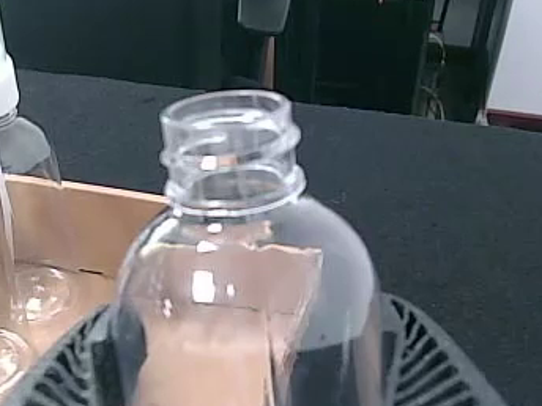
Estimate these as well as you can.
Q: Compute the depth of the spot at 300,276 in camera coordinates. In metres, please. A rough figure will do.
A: 0.11 m
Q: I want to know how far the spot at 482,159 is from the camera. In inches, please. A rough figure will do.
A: 17 in
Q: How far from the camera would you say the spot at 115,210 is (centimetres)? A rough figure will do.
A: 33 cm
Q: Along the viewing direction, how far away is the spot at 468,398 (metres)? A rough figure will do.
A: 0.10 m
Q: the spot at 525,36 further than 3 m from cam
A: no
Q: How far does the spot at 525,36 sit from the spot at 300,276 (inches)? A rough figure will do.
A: 67 in
